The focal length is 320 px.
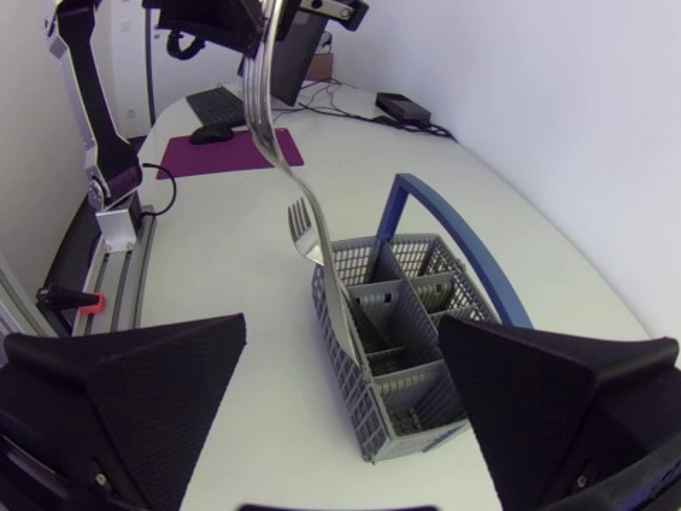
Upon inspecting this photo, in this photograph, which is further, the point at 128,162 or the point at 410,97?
the point at 410,97

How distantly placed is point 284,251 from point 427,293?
245mm

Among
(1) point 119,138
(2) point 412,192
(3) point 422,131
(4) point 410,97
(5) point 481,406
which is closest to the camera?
(5) point 481,406

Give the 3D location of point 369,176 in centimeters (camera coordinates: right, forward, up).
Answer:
(6.7, 72.9, 18.2)

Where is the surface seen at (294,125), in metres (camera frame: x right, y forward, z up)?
(-0.143, 0.929, 0.397)

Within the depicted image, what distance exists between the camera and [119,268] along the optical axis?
0.378 m

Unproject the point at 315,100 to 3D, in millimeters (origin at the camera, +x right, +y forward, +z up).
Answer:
(-100, 1166, 611)

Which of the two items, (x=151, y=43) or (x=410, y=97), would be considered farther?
(x=151, y=43)

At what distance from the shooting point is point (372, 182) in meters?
0.706

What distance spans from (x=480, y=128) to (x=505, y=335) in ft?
3.297

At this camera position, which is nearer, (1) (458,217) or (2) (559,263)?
(1) (458,217)

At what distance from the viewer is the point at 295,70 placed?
850 millimetres

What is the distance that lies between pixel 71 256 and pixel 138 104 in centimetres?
152.2

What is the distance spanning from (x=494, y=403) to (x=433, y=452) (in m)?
0.297

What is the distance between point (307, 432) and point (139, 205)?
41.9 centimetres

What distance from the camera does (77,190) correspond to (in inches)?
60.31

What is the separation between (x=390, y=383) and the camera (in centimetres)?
25.5

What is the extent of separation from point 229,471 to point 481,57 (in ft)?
3.710

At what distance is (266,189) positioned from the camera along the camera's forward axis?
63.7 cm

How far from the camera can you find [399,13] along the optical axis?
112.9cm

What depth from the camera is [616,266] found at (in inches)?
20.82

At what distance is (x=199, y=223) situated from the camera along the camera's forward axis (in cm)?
53.3

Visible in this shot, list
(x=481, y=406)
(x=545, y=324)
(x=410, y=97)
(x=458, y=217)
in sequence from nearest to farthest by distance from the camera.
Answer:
(x=481, y=406), (x=458, y=217), (x=545, y=324), (x=410, y=97)
